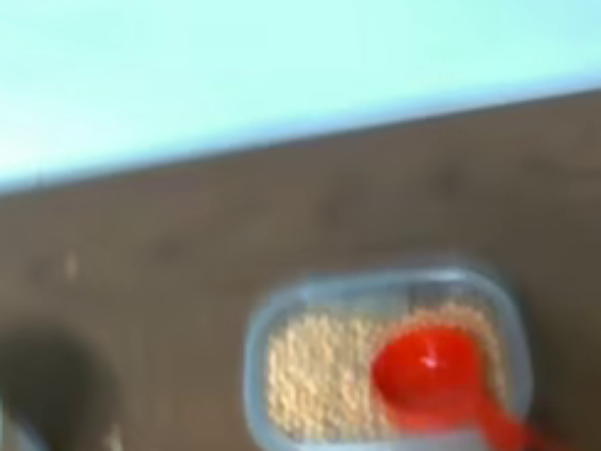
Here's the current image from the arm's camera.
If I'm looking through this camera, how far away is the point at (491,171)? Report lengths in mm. It's 626 millimeters away.
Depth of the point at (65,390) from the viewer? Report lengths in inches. Roughly 22.3 inches.
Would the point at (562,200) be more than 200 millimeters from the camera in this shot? Yep.
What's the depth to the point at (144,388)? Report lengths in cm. The camera is 55.4 centimeters from the point at (144,388).
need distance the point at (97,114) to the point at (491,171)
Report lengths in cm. 32.1 centimeters
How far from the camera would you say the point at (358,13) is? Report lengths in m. 0.607 meters.
